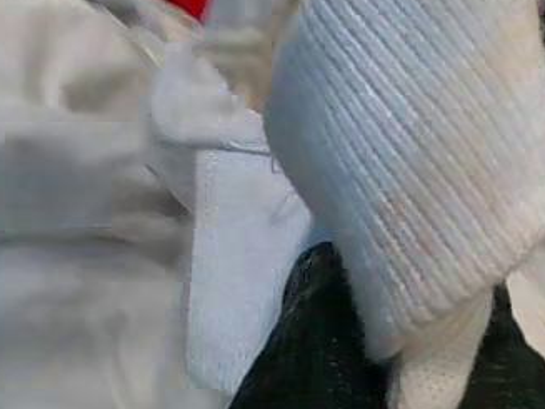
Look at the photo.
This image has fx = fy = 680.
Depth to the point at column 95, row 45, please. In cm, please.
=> About 36.7cm from the camera.
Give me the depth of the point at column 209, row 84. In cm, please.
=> It's 13.5cm away.
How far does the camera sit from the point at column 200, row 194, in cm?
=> 11.9cm.
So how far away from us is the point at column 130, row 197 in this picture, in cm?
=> 32.3cm.
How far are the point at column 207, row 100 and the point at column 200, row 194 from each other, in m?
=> The distance is about 0.022m.
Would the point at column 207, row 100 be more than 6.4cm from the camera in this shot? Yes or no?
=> yes
